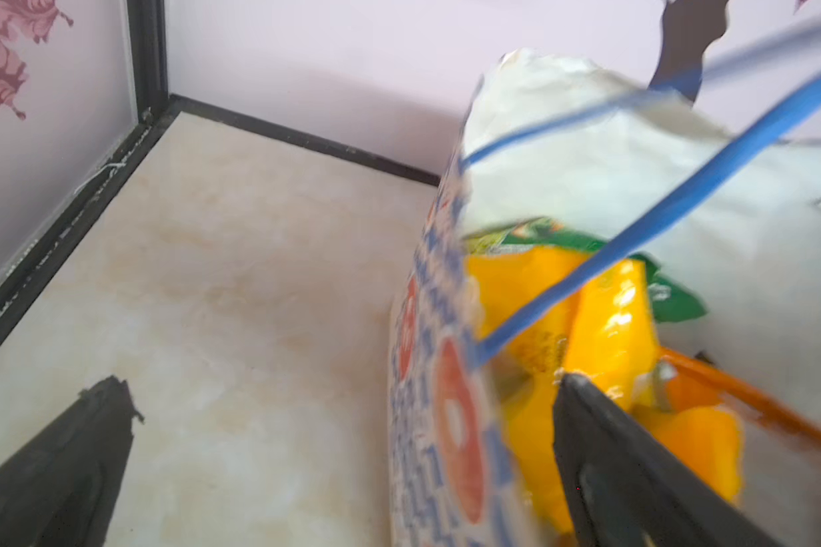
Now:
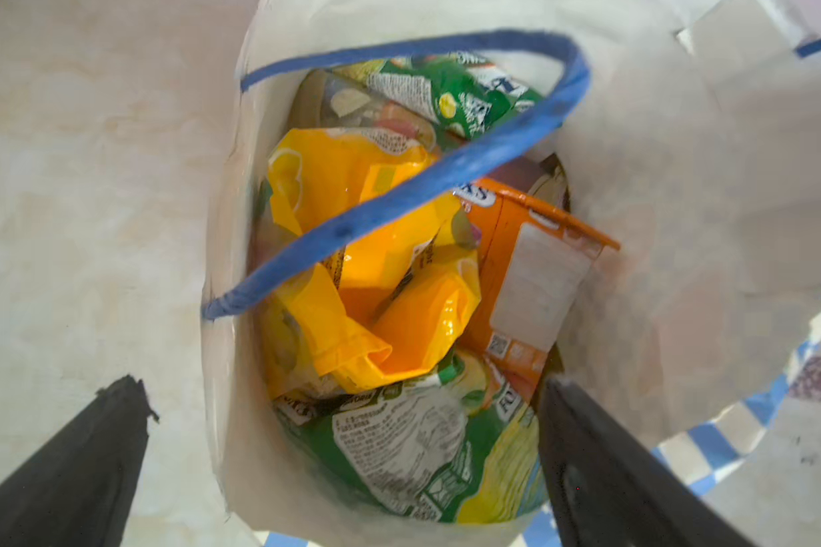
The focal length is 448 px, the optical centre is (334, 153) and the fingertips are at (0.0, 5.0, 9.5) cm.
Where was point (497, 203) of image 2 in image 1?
[678, 378]
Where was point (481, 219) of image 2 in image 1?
[669, 391]
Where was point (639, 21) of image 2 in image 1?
[770, 193]
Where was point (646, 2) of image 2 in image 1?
[774, 173]
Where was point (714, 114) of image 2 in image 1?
out of view
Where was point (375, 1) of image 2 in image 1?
[505, 166]
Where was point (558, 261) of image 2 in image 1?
[779, 462]
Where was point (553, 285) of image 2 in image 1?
[786, 496]
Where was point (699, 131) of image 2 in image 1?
out of view
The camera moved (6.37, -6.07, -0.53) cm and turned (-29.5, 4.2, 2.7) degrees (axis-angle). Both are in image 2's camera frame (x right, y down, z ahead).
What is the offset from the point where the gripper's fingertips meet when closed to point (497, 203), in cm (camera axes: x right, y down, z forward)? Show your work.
In image 1: (678, 378)
Lens distortion: small
With the camera's turn undone = (678, 378) rotated by (29.5, -4.2, -2.7) degrees = (603, 114)
Shift in x = 603 − 497 = 106 px
Pixels from centre = 603 − 334 = 269 px
Depth = (focal length × move right − pixels from centre × move ahead) / shift = (448 × 6.37 − 269 × (-0.53)) / 106 = (2853.76 − (-142.57)) / 106 = 2996.33 / 106 = 28.3 cm
Right of the camera ≈ 10.2 cm
Down from the camera ≈ 3.0 cm
Offset = (right, down, depth) − fingertips = (10.2, 3.0, 28.3) − (0.0, 5.0, 9.5) = (10.2, -2.0, 18.8) cm
Between the fingers? no
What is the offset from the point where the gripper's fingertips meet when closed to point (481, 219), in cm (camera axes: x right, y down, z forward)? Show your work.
In image 1: (669, 391)
Lens distortion: small
With the camera's turn undone = (669, 391) rotated by (29.5, -4.2, -2.7) degrees = (593, 124)
Shift in x = 593 − 481 = 112 px
Pixels from centre = 593 − 334 = 259 px
Depth = (focal length × move right − pixels from centre × move ahead) / shift = (448 × 6.37 − 259 × (-0.53)) / 112 = (2853.76 − (-137.27)) / 112 = 2991.03 / 112 = 26.7 cm
Right of the camera ≈ 8.7 cm
Down from the camera ≈ 3.7 cm
Offset = (right, down, depth) − fingertips = (8.7, 3.7, 26.7) − (0.0, 5.0, 9.5) = (8.7, -1.3, 17.2) cm
Between the fingers? no
